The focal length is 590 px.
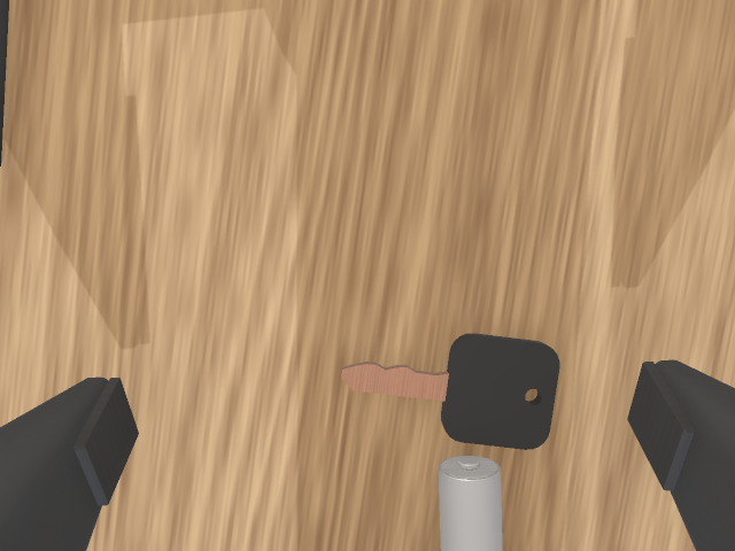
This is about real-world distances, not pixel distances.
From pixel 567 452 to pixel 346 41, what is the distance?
4.39 inches

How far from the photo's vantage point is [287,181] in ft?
0.453

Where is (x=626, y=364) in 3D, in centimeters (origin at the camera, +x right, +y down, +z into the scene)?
(6.3, 2.2, 14.4)

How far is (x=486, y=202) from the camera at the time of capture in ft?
0.458

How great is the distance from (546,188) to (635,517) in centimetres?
8.4

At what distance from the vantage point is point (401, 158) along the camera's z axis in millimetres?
138

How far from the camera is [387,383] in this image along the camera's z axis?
0.139 meters

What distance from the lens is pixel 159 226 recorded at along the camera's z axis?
138 mm

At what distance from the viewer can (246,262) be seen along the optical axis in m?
0.139

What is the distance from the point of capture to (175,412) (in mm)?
142

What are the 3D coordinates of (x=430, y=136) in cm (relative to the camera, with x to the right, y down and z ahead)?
(1.5, -3.3, 13.8)

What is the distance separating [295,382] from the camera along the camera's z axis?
14.2 cm

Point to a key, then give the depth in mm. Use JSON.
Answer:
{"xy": [478, 389], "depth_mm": 140}

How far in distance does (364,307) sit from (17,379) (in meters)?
0.084

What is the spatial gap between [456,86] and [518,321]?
5.7 cm
